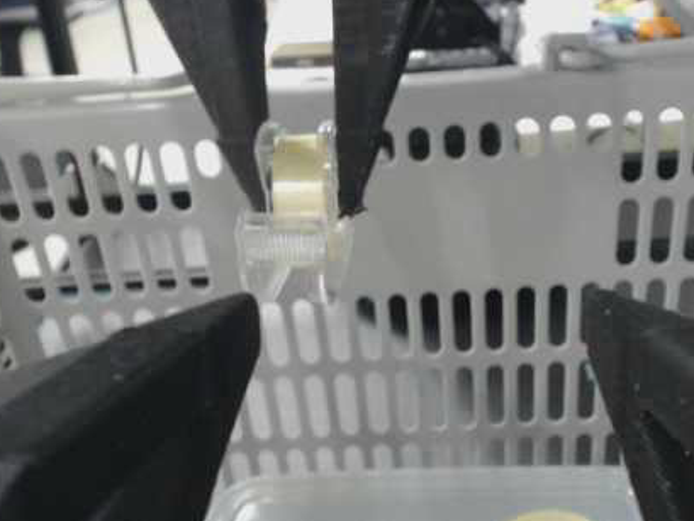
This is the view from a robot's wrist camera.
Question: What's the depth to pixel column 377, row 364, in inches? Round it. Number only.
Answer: 16

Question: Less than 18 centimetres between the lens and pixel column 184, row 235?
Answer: No

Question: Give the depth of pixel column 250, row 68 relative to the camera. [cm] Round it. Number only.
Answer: 27

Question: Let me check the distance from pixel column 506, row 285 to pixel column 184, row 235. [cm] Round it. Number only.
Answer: 12

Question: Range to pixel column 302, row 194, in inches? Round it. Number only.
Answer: 9

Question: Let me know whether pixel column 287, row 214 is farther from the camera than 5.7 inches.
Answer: Yes

